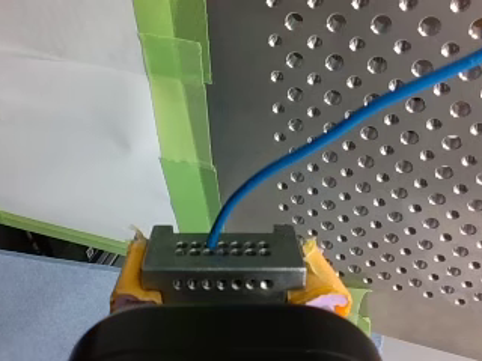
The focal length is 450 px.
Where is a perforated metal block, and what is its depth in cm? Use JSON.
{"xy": [246, 273], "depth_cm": 11.8}
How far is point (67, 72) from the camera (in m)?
0.316
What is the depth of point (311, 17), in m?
0.217
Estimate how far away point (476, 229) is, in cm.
26.5
